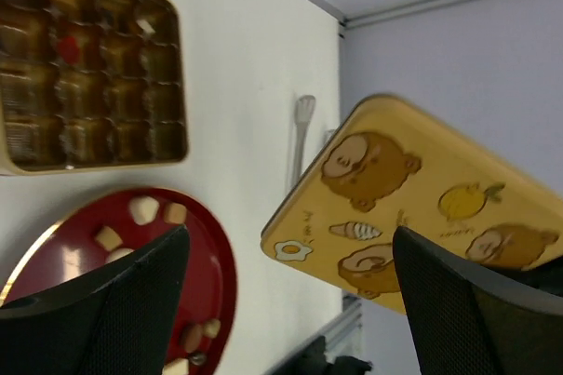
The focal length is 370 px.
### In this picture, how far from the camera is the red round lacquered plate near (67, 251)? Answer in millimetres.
roughly 360 mm

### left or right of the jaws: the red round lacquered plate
left

